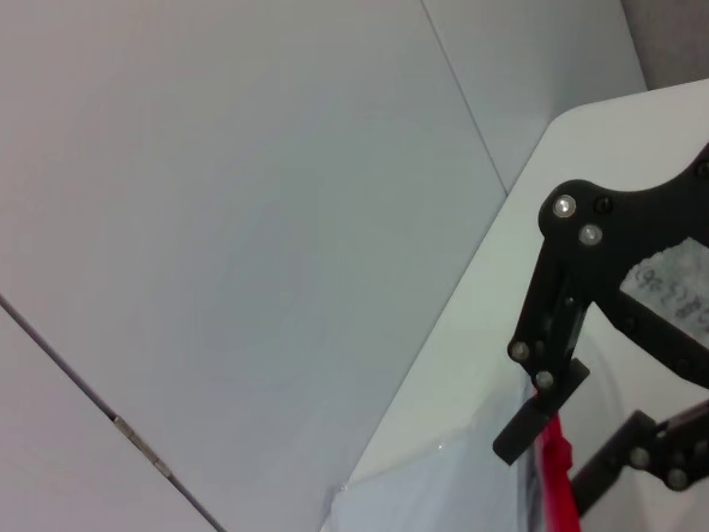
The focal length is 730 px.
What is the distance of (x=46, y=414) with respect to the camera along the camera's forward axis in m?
0.34

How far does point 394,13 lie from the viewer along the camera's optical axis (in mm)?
548

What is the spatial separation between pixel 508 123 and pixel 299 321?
0.32 m

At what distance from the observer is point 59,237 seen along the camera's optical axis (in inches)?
13.66

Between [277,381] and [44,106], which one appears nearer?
[44,106]

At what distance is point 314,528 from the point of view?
0.47m

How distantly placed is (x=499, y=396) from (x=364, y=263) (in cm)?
12.9

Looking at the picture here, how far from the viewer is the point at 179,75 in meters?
0.40

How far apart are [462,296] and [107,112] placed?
1.041 ft

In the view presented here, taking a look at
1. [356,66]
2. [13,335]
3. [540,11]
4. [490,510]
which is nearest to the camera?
[13,335]

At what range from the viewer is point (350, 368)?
1.639 feet

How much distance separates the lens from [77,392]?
0.35 m

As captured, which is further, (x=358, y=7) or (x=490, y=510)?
(x=358, y=7)

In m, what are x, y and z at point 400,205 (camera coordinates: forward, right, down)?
(0.549, 0.034, -0.045)

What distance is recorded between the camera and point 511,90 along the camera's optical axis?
2.240 ft

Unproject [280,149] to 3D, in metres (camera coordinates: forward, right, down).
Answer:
(0.457, -0.046, -0.073)

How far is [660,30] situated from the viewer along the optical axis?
89.9cm

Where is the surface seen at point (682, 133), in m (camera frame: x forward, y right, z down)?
(0.592, 0.261, -0.105)

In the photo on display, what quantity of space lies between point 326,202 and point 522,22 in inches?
13.14

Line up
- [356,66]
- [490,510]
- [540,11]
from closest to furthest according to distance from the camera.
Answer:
1. [490,510]
2. [356,66]
3. [540,11]

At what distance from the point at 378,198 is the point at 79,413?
26.1cm

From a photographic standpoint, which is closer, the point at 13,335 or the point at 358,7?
the point at 13,335

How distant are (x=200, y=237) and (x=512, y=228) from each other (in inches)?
12.11
